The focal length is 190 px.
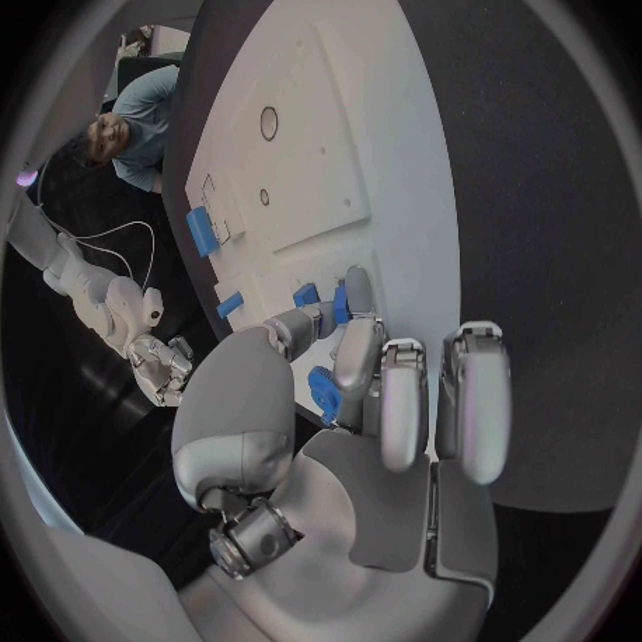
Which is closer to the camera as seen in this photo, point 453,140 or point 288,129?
point 453,140

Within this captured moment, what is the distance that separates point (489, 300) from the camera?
0.279ft

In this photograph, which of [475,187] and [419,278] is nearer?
[475,187]

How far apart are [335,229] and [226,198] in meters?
0.14

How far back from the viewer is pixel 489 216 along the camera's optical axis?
0.07m

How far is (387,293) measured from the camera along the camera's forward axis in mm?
127

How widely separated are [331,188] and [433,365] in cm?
12.4

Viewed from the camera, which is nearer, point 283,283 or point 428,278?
point 428,278

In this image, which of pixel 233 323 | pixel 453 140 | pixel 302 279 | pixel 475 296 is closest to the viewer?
pixel 453 140

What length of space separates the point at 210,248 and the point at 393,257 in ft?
0.84

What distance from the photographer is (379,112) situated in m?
0.08

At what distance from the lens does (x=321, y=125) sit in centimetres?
9.4

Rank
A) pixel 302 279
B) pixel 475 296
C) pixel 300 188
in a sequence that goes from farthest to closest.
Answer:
pixel 302 279 → pixel 300 188 → pixel 475 296

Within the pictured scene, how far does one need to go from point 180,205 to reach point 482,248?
1.709ft

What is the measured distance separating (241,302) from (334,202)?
20.3 cm

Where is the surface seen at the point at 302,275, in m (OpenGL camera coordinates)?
(-0.016, 0.031, -0.161)

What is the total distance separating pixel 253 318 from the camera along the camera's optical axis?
284 millimetres

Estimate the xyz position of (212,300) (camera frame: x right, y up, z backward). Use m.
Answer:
(-0.279, 0.042, -0.444)

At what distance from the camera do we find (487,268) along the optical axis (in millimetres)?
80

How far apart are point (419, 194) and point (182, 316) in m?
0.88

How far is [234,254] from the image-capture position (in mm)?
242

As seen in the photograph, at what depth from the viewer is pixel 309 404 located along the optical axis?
31.6 centimetres

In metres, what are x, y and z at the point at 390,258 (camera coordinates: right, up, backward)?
(0.044, 0.032, -0.114)
